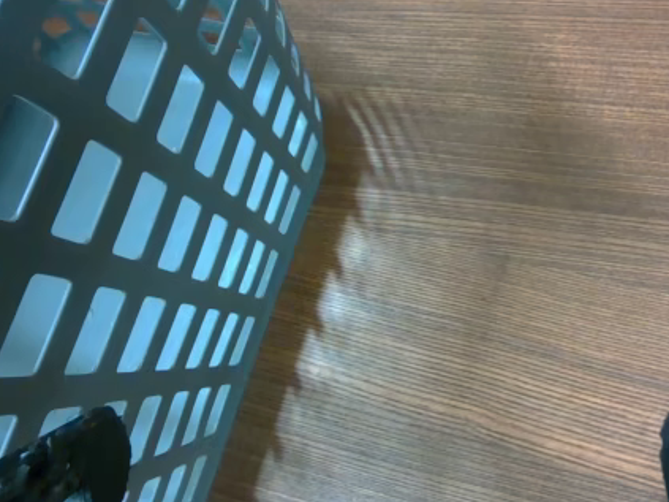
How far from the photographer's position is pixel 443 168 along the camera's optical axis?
317 mm

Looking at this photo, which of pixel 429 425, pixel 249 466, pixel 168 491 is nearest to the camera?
pixel 168 491

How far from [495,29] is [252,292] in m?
0.230

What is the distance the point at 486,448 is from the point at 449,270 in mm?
102

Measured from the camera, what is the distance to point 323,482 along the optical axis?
295 mm

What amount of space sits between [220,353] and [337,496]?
0.106 metres

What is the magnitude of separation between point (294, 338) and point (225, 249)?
90mm

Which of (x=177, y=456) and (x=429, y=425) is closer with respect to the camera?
(x=177, y=456)

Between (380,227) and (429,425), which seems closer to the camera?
(429,425)

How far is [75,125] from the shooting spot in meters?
0.157

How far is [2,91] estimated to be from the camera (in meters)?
0.135

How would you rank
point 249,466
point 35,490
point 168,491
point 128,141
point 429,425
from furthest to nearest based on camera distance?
1. point 249,466
2. point 429,425
3. point 168,491
4. point 128,141
5. point 35,490

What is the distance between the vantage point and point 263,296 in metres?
0.310

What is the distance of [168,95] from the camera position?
188 millimetres

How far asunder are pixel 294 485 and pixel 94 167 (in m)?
0.246

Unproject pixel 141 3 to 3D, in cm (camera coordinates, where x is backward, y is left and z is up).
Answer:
(-16.8, 6.0, 7.7)

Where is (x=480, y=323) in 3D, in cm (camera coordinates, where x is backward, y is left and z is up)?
(-28.6, -8.4, -4.2)

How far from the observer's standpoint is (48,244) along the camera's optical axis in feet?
0.516

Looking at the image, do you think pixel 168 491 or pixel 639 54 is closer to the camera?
pixel 168 491

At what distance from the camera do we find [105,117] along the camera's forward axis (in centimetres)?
16.5

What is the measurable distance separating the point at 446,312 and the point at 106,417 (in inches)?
9.06

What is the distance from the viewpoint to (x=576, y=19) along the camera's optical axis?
1.022 ft

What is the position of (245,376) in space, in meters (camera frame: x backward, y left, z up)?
(-0.317, 0.052, -0.075)
